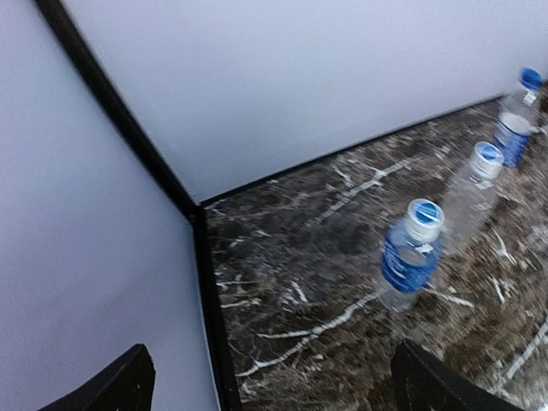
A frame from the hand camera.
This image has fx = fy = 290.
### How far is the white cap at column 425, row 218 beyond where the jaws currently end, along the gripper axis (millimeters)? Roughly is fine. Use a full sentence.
The approach depth from the fingertips to the white cap at column 425, row 218 is about 144 millimetres.

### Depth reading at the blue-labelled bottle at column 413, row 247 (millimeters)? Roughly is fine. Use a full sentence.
The blue-labelled bottle at column 413, row 247 lies at roughly 251 millimetres from the camera.

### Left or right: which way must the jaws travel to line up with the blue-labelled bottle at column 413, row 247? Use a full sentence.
Compared with the jaws, the blue-labelled bottle at column 413, row 247 is off to the right.

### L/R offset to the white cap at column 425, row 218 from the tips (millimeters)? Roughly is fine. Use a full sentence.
Relative to the jaws, the side-to-side position of the white cap at column 425, row 218 is 134 millimetres to the right.

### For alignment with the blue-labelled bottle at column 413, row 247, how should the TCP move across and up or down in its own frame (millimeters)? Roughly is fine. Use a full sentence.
To line the gripper up with the blue-labelled bottle at column 413, row 247 in its own frame, it should move 135 millimetres to the right and 50 millimetres down.

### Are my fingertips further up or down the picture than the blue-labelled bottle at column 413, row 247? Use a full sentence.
In the picture, the fingertips appear further down.

